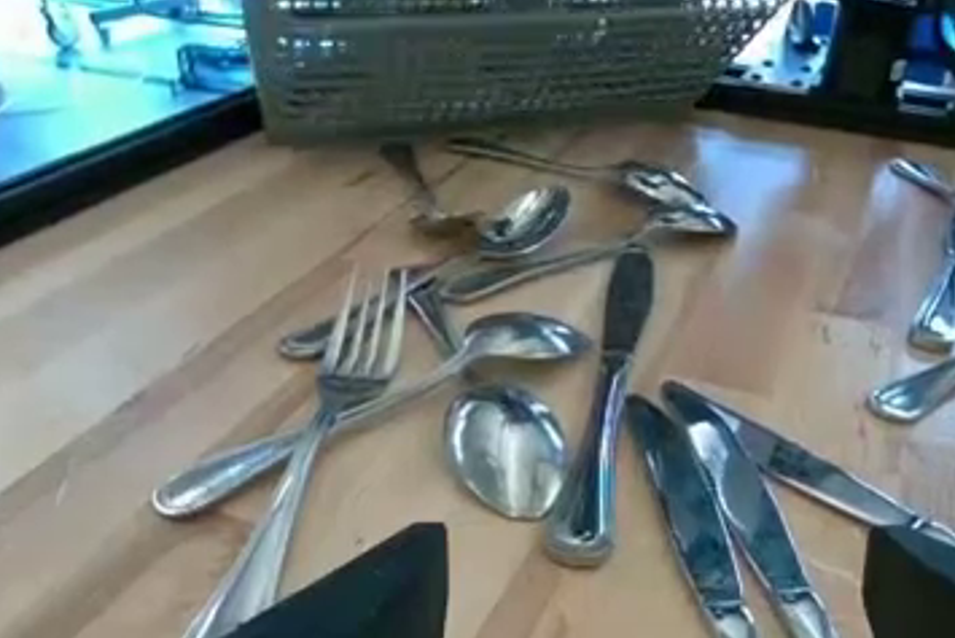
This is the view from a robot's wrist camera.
| side offset the knife seen at (585, 510) | 0.002 m left |
| the fork seen at (364, 356) separation from fingertips | 0.273 m |
| camera range to the knife seen at (585, 510) | 0.290 m |
